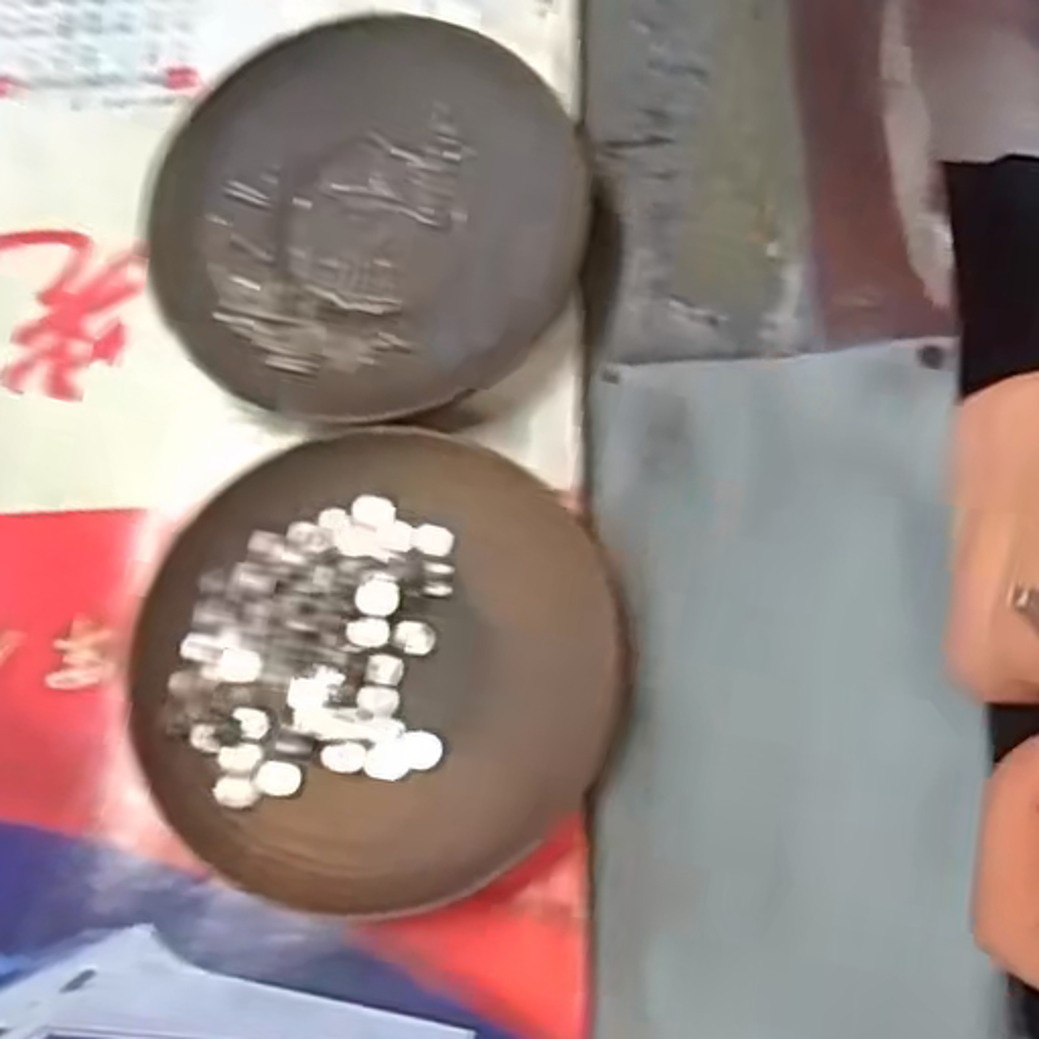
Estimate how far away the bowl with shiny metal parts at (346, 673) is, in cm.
30.6
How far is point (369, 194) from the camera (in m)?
0.330
